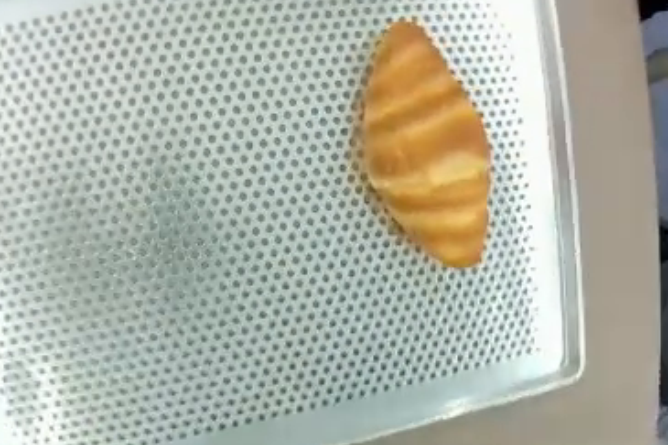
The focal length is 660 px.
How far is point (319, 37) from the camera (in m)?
0.37
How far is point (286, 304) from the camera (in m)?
0.39
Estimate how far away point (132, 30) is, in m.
0.34
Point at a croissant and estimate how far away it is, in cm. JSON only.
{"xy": [421, 141], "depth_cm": 34.8}
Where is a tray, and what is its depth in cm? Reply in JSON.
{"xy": [138, 231], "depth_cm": 35.7}
